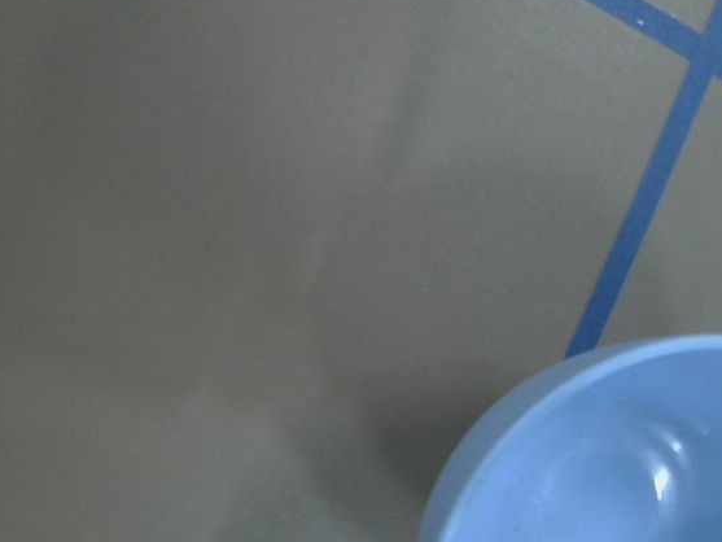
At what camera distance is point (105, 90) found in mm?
172

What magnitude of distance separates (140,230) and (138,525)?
9.1 cm

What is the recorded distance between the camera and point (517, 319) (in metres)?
0.200

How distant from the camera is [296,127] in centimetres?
18.2

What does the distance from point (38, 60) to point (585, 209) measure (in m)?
0.172

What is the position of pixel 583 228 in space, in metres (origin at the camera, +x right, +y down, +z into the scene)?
(0.075, -0.014, 0.202)

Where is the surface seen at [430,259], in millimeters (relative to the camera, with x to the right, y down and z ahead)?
(23, -4, 193)

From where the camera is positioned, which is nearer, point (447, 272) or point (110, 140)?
point (110, 140)

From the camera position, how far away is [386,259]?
19.1 cm

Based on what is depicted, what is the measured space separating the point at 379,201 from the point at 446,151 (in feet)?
0.089

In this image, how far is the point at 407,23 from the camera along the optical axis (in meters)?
0.185

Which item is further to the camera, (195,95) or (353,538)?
(353,538)

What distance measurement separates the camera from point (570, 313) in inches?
8.02

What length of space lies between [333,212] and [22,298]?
3.67 inches

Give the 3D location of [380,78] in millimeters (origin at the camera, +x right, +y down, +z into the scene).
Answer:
(6, -59, 185)

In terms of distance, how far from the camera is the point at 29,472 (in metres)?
0.178

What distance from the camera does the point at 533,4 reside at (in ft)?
0.628

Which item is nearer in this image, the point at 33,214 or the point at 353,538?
the point at 33,214

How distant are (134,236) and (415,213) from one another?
0.085 meters

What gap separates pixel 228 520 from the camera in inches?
7.46

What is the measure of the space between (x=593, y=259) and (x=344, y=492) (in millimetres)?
113
